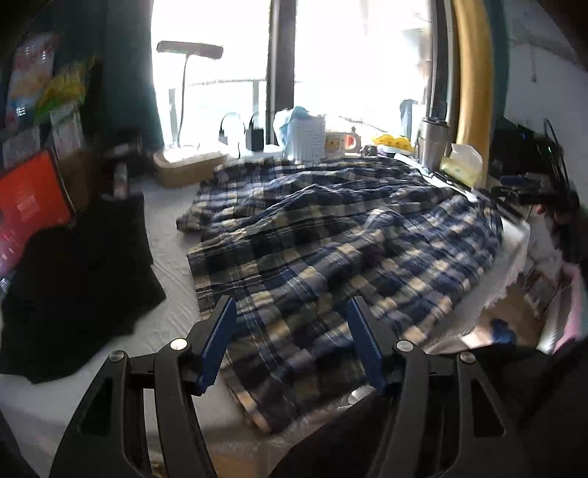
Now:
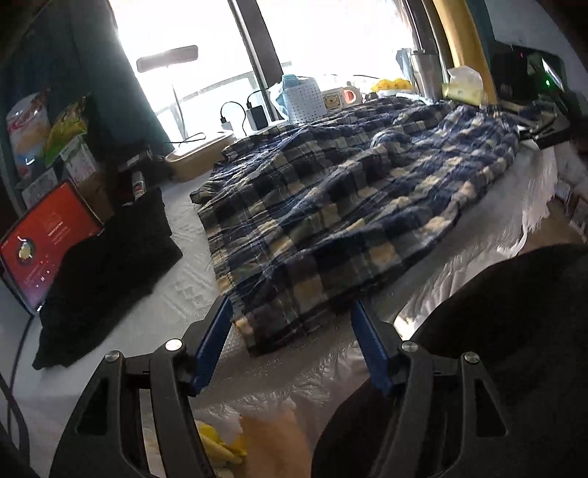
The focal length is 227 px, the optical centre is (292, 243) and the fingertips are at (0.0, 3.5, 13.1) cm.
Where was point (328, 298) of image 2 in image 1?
[320, 394]
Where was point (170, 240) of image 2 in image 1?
[151, 272]
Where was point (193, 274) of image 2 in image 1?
[180, 328]
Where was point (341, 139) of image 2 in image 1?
[341, 206]
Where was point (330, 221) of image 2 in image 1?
[323, 309]
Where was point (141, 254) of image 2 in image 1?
[120, 277]
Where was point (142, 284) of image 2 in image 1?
[122, 316]
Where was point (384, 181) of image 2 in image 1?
[375, 272]
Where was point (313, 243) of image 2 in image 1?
[309, 338]
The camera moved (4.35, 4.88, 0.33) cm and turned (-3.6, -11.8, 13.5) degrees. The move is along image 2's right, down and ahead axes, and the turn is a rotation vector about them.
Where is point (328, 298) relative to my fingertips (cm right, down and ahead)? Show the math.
Same point in image 1: (320, 394)
Lens distortion: too large to triangulate
Estimated depth ≈ 11.2 cm
Right of the camera ≈ 1.9 cm
Down from the camera ≈ 2.8 cm
Offset = (right, down, depth) - fingertips = (1.9, 2.8, 11.2) - (0.0, 3.5, 13.1) = (1.9, -0.7, -1.9) cm
If I closed now, would that point be between the fingertips? maybe
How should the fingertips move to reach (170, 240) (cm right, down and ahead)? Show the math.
Same point in image 1: (151, 272)
Lens distortion: large, but it has little effect on this depth
Corrected for the turn = (151, 272) rotated by (3.6, 11.8, -13.5) degrees = (217, 279)
Shift in x = 217 - 170 = 47 px
Pixels from centre = 217 - 292 = -75 px
Depth = (focal length * move right - pixels from centre * move ahead) / shift = (227 * 4.35 - (-75) * 0.33) / 47 = (987.45 - (-24.75)) / 47 = 1012.2 / 47 = 21.5 cm
Right of the camera ≈ -12.9 cm
Down from the camera ≈ -0.3 cm
Offset = (right, down, depth) - fingertips = (-12.9, -0.3, 21.5) - (0.0, 3.5, 13.1) = (-12.9, -3.8, 8.4) cm
If I closed now, would that point be between the fingertips? no
